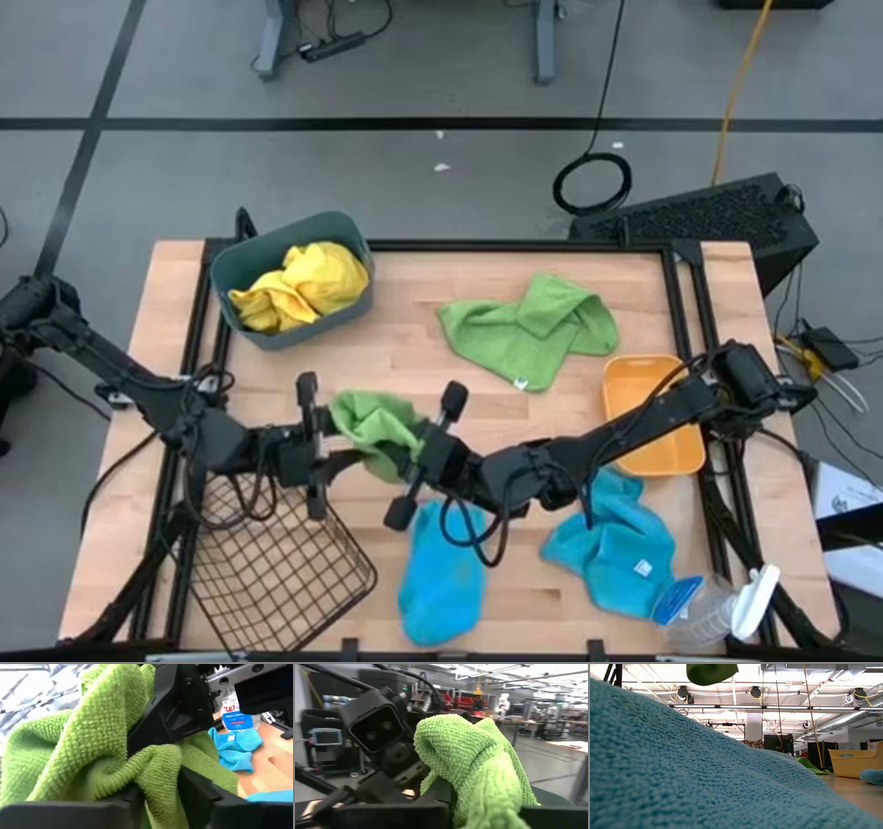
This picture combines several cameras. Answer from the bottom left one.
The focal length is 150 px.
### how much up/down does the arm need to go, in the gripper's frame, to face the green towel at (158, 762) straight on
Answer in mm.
Up 20mm

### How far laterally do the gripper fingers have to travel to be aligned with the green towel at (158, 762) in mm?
Left 4mm

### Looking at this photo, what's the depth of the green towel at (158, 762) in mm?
81mm

